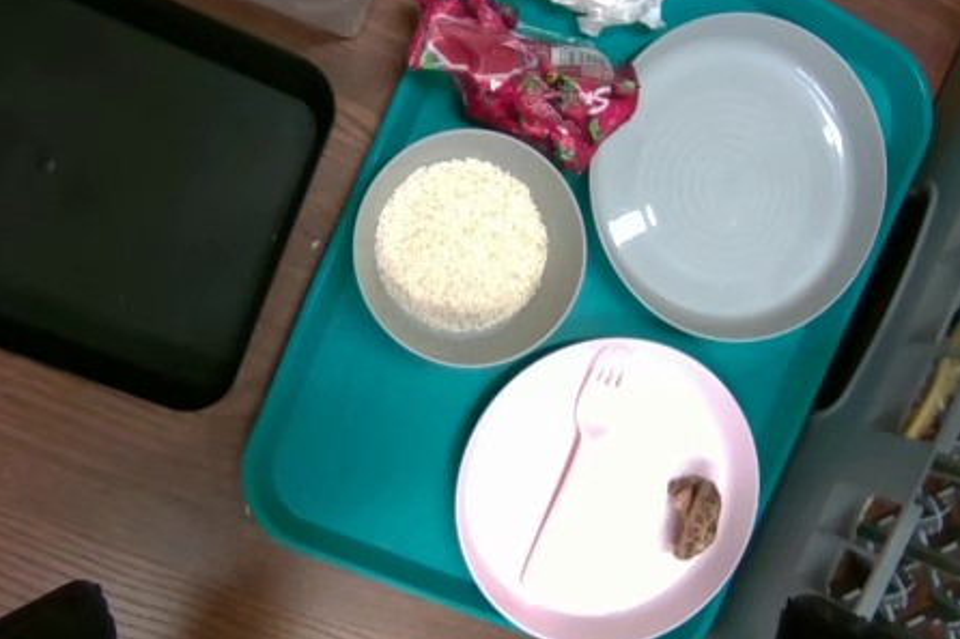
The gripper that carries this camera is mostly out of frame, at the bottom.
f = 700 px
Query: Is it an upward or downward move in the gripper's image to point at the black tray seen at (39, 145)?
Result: up
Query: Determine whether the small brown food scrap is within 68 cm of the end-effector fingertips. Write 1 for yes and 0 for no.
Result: 1
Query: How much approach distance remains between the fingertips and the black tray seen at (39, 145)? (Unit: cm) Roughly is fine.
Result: 31
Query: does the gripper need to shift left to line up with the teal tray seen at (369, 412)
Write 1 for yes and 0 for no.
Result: 1
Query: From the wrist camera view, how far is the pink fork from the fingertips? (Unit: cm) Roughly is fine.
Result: 33
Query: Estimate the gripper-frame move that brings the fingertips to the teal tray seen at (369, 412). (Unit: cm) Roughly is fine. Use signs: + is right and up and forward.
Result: [-4, -12, 28]
